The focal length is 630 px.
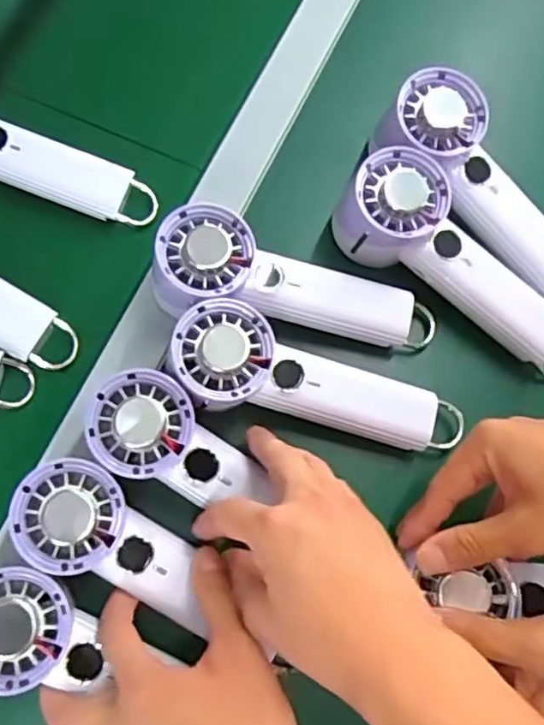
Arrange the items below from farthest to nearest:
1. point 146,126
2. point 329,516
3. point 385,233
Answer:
point 146,126 → point 385,233 → point 329,516

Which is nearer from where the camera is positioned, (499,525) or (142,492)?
(499,525)

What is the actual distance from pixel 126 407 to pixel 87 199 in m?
0.174

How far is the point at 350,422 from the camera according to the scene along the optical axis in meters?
0.415

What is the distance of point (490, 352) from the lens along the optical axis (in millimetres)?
462

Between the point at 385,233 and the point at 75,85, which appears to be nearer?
the point at 385,233

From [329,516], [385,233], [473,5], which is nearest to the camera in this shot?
[329,516]

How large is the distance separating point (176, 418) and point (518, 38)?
1.816ft

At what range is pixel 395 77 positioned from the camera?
70.8 centimetres

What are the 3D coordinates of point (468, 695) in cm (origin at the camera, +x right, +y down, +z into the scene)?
(7.9, 13.6, 26.7)

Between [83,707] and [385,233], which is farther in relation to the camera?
[385,233]

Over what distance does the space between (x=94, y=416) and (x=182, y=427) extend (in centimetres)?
5.2

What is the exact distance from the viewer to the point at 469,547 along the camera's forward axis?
1.142 feet

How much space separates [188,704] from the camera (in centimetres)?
30.6

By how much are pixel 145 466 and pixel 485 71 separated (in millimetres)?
576

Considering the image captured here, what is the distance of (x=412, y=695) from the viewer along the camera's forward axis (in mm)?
268

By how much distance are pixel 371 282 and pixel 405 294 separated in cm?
2.6

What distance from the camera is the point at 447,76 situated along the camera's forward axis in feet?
1.445

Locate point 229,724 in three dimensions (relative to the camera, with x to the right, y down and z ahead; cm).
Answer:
(-2.1, 17.0, 30.0)

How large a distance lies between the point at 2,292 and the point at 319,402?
0.749 ft

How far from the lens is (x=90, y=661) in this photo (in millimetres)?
354

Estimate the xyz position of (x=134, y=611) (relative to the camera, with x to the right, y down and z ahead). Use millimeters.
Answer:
(-82, 148, 372)

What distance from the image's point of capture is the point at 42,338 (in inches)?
16.79
